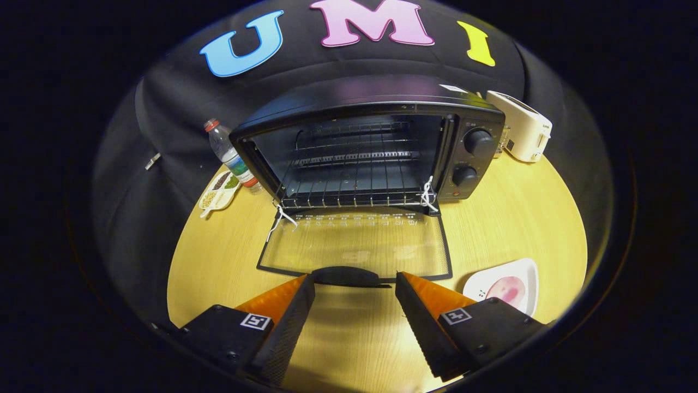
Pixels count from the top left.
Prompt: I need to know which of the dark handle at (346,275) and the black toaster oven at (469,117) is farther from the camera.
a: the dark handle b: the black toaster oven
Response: a: the dark handle

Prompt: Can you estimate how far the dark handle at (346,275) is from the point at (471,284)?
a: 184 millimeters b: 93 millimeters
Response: a: 184 millimeters

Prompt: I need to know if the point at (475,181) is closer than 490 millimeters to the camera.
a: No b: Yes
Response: b: Yes

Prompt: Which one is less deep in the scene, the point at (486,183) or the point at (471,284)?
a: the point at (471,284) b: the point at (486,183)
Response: a: the point at (471,284)

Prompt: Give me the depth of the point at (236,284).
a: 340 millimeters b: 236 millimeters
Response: b: 236 millimeters

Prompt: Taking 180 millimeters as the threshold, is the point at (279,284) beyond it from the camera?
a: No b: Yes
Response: b: Yes

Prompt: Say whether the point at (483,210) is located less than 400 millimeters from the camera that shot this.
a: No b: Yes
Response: b: Yes

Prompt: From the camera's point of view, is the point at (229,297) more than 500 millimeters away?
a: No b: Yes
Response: a: No

